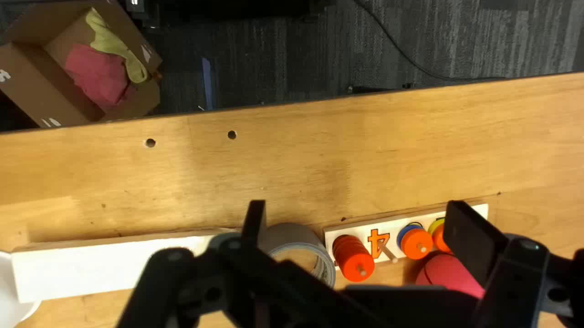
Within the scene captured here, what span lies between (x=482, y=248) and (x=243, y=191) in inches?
10.61

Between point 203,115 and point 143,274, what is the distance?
25.5 cm

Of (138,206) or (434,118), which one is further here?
(434,118)

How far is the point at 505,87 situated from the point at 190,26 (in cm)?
100.4

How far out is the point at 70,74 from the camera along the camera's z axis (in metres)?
1.007

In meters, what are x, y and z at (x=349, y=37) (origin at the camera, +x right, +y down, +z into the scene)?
(0.207, -0.473, 1.232)

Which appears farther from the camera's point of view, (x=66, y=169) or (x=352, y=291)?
(x=66, y=169)

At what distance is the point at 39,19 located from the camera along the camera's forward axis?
0.833 metres

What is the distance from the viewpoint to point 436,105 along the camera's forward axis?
15.07 inches

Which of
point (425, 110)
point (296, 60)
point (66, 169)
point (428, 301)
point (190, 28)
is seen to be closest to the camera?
point (428, 301)

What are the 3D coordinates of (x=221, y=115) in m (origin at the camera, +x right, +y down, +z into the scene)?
(-0.072, -0.051, 0.340)

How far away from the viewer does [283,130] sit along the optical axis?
35.7 centimetres

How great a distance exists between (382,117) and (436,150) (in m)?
0.083

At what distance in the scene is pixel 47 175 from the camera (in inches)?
12.72

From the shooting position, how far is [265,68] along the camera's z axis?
1198 mm

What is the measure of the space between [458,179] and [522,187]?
0.322ft

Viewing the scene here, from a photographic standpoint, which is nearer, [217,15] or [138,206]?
[138,206]

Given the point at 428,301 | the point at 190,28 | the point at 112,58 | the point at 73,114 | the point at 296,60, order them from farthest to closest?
the point at 296,60
the point at 190,28
the point at 112,58
the point at 73,114
the point at 428,301

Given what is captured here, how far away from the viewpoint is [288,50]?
1.198m

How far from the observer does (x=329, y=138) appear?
36.9 cm

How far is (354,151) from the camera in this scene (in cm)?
37.9

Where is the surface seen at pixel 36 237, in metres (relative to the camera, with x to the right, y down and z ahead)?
(-0.258, 0.072, 0.337)

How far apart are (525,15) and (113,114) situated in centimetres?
159.8
